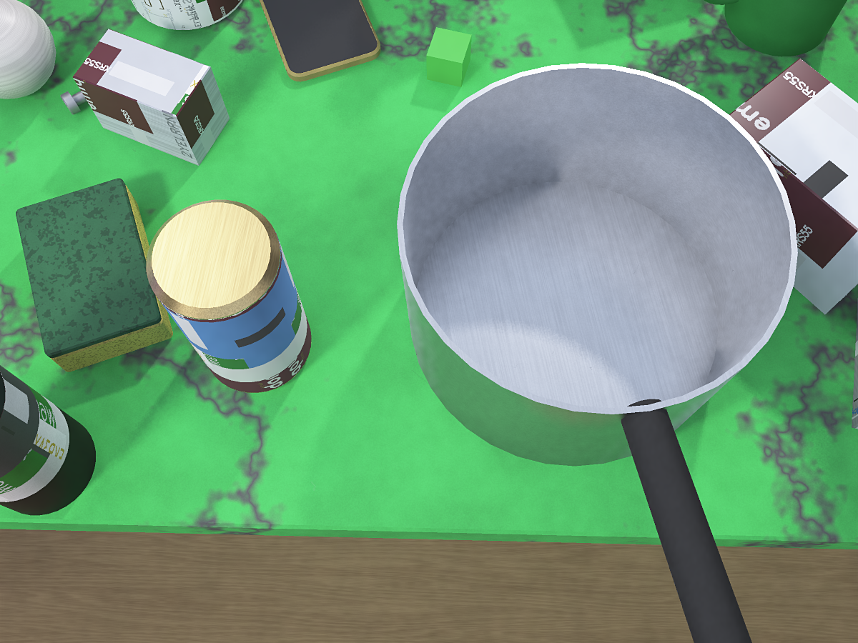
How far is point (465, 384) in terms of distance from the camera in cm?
43.4

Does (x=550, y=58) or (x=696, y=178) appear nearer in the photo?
(x=696, y=178)

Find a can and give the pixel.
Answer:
(231, 293)

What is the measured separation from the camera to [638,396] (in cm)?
51.2

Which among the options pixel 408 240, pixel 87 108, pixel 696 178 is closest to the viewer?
pixel 408 240

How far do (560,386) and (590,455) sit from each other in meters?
0.05

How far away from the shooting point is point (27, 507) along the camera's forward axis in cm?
47.2

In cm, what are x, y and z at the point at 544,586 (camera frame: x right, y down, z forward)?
(15.1, 34.6, 112.2)

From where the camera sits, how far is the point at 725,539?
48.5 centimetres

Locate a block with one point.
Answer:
[448,56]

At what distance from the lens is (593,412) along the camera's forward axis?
393 mm

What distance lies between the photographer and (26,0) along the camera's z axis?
64.1 cm

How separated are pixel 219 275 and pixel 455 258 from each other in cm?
18.0

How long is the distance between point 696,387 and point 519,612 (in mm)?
686

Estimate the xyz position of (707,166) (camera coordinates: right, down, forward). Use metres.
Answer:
(0.159, -0.089, 0.491)

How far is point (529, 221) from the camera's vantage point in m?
0.56

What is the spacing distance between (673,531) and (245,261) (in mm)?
233

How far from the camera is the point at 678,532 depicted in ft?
1.19

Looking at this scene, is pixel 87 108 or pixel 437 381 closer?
pixel 437 381
